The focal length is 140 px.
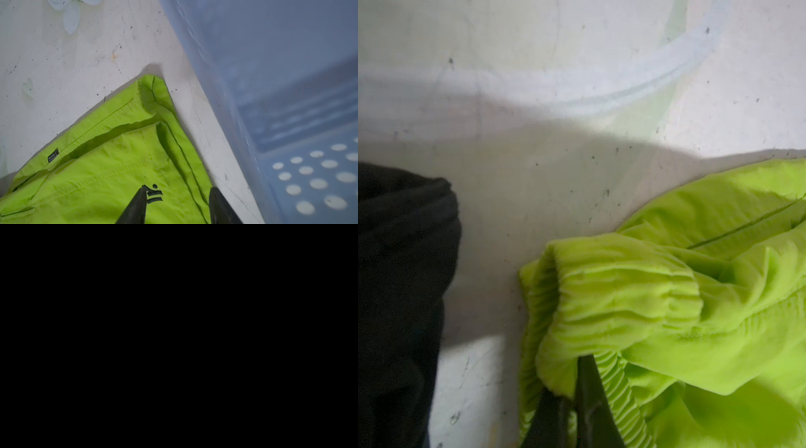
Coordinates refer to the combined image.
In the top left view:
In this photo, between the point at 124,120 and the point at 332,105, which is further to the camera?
the point at 124,120

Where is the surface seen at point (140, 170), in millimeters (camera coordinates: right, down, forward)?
(-51, 72, 186)

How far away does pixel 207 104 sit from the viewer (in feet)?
0.542

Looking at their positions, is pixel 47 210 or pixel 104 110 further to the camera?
pixel 47 210

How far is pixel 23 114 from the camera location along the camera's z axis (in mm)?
285

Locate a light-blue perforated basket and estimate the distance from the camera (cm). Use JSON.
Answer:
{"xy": [287, 89], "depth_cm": 13.5}

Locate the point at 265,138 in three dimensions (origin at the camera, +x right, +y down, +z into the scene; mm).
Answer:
(89, 25, 146)

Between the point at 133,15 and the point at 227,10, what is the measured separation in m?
0.113

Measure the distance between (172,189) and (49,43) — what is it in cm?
28.7

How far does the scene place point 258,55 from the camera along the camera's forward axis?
0.138 meters

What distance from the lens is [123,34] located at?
0.615ft

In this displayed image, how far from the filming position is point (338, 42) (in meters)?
0.120

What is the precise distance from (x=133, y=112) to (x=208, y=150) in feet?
0.340

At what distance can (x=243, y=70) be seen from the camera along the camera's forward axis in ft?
0.470

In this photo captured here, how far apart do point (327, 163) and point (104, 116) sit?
24.1 centimetres

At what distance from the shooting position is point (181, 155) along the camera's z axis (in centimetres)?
17.6

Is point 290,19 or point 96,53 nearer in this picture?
point 290,19

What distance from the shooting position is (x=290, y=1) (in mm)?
126
